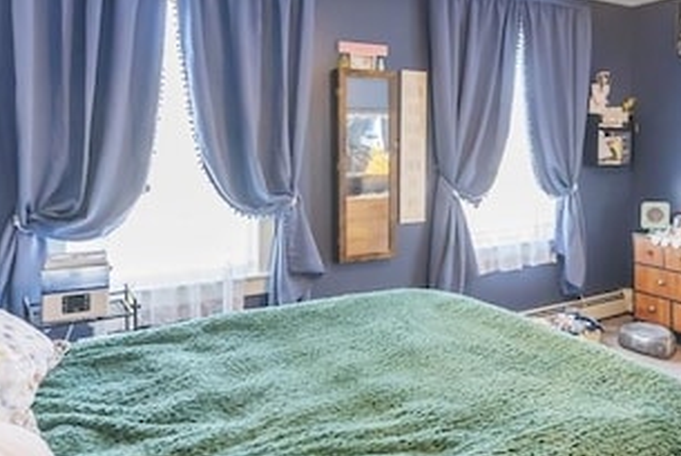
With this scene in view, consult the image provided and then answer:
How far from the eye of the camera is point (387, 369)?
1932 millimetres

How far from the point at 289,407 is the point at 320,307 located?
0.90 m

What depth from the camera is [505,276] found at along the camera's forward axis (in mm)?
4438

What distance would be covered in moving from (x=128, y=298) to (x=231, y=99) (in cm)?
106

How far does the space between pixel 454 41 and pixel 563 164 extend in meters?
1.23

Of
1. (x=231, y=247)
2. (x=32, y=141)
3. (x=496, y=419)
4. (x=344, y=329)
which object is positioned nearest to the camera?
(x=496, y=419)

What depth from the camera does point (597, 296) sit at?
477 cm

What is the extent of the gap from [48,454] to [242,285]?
2123mm

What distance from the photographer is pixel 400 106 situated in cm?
387

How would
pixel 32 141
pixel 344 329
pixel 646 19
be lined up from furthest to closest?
pixel 646 19 → pixel 32 141 → pixel 344 329

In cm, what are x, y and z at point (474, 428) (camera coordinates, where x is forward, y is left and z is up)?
(149, -31, -45)

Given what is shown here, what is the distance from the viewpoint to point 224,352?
7.24 feet

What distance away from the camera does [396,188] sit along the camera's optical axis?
12.9ft

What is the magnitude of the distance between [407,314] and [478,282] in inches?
78.8

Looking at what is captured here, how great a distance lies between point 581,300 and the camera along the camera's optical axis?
4698 millimetres

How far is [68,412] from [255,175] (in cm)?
184

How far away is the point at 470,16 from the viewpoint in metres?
3.97

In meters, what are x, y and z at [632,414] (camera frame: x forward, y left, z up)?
(1.42, -0.67, -0.43)

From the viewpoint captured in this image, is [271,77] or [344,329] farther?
[271,77]

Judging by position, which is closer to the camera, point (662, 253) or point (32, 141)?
point (32, 141)

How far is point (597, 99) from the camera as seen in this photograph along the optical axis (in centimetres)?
457

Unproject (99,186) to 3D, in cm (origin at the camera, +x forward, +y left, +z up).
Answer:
(322, 104, 20)

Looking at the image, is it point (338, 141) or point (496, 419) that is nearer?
point (496, 419)
